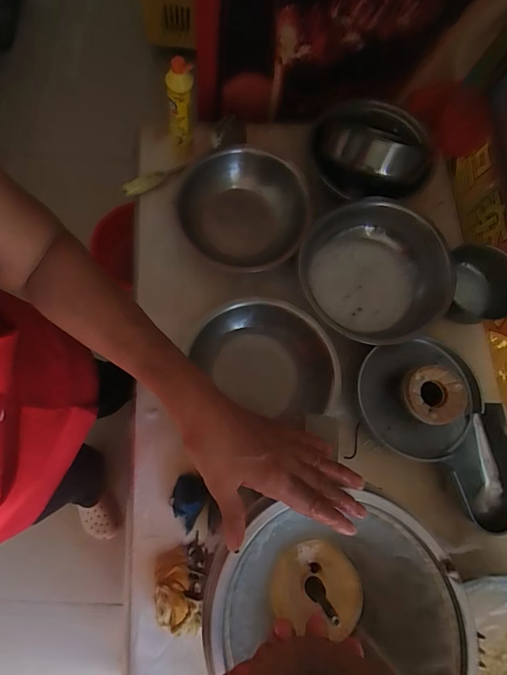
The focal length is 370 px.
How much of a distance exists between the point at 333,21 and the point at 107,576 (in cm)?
161.5

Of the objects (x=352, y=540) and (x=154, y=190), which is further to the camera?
(x=154, y=190)

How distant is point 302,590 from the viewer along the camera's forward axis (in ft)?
1.420

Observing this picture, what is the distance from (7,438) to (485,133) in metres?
1.246

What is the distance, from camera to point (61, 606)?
3.615ft

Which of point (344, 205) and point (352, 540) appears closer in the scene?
point (352, 540)

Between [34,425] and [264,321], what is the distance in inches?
20.57

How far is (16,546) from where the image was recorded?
1169 mm

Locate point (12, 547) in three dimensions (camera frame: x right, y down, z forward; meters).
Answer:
(-0.792, 0.680, 1.164)

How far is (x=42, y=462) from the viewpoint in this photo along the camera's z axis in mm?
440

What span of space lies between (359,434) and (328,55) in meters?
0.863

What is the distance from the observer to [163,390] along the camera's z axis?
0.312 metres

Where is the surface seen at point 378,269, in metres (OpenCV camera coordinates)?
(0.281, -0.162, 0.875)

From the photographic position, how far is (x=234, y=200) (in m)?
0.914

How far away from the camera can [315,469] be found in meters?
0.352

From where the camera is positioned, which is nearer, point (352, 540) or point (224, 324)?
point (352, 540)

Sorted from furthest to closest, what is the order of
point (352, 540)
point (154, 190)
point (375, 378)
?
point (154, 190), point (375, 378), point (352, 540)

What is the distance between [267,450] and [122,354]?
0.489 ft

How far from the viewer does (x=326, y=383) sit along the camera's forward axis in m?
0.813

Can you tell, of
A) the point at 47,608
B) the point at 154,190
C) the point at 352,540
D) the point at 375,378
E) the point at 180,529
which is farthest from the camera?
the point at 47,608

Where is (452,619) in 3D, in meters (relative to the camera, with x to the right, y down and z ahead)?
(0.175, 0.250, 0.371)

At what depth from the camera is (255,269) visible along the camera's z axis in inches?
31.60

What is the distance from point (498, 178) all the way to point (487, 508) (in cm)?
76.5
